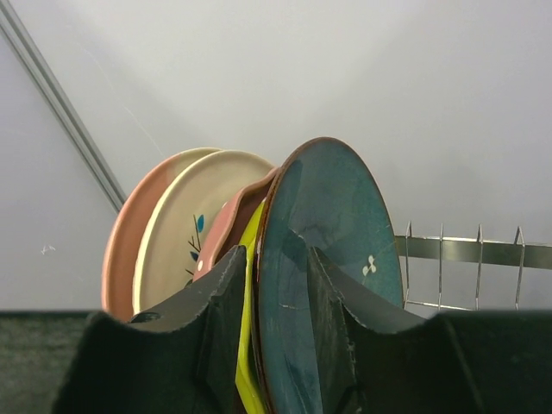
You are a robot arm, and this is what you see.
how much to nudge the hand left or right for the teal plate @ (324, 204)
right 3.2 cm
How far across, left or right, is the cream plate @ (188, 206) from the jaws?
left 5.8 cm
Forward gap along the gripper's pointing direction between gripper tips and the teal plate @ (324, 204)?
6.7 cm
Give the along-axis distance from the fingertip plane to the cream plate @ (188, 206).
6.6 cm
